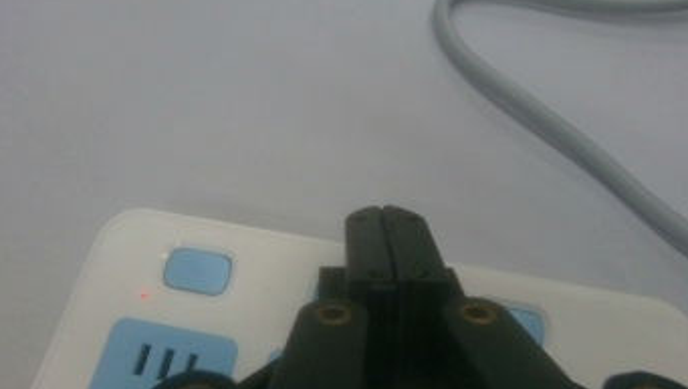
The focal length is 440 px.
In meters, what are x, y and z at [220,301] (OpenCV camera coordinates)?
(-0.033, 0.028, 0.115)

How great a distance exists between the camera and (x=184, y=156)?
167 millimetres

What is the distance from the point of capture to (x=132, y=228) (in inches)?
4.89

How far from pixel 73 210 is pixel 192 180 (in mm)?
44

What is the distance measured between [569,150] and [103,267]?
0.539ft

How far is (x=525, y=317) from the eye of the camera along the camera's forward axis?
113 mm

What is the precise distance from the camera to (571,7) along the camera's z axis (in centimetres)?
19.8

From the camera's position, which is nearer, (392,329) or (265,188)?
(392,329)

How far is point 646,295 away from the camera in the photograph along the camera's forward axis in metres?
0.15

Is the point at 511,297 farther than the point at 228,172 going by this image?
No

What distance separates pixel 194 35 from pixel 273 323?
137 millimetres

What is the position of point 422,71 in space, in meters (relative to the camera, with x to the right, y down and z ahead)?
(0.033, -0.051, 0.184)

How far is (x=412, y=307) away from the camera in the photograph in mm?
76

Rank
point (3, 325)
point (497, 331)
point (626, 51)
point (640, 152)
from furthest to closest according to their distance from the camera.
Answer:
point (626, 51), point (640, 152), point (3, 325), point (497, 331)

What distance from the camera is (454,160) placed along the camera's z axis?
0.17m

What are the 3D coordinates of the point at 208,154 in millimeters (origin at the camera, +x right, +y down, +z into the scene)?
(-51, -15, 167)

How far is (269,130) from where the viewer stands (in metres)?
0.17

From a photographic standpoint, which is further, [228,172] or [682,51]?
[682,51]

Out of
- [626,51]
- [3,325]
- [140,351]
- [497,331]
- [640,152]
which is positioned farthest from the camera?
[626,51]

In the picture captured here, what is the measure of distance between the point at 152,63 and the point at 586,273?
0.611 feet

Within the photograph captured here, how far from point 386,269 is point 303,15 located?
0.15 m

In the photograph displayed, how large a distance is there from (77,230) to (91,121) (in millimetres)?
46

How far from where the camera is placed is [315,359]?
0.06 m
